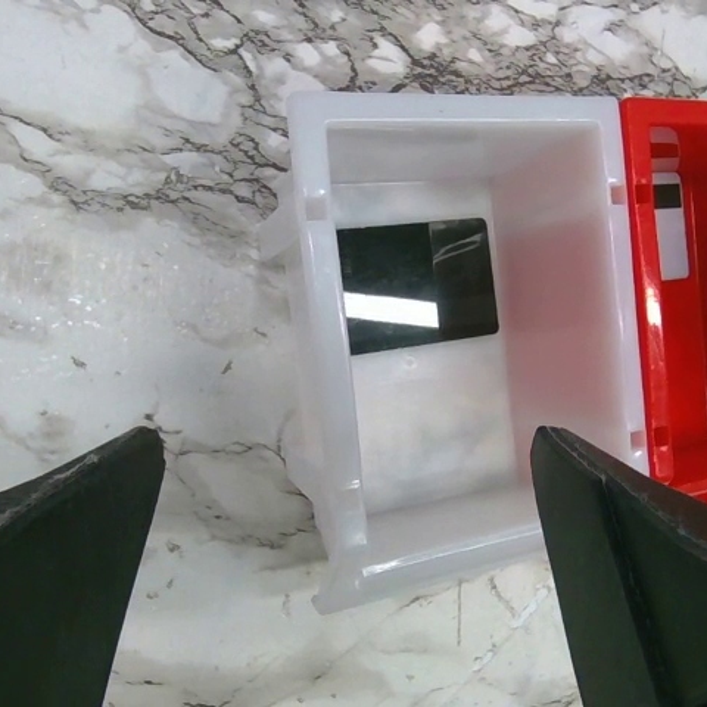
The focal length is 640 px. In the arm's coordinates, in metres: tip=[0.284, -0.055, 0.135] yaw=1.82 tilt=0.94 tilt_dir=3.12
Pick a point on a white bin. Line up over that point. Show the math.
White bin: pixel (419, 419)
Going straight down, the gripper lands at: (261, 411)
Offset right in the picture ≈ 0.070 m
Offset up in the picture ≈ -0.005 m
Picture right, in the arm's axes = (cos(yaw), sin(yaw)) = (cos(1.82), sin(1.82)) = (-0.247, 0.969)
Picture up, in the arm's axes = (-sin(yaw), cos(yaw)) = (-0.969, -0.247)
Move = offset right × picture right + offset up × picture up = 0.070 × (-0.247, 0.969) + (-0.005) × (-0.969, -0.247) = (-0.012, 0.069) m
New position = tip + move = (0.284, -0.055) + (-0.012, 0.069) = (0.272, 0.014) m
Length of the move = √((-0.012)² + 0.069²) = 0.070 m
Lined up already (within 0.02 m)? 0.070 ≥ 0.02, so no
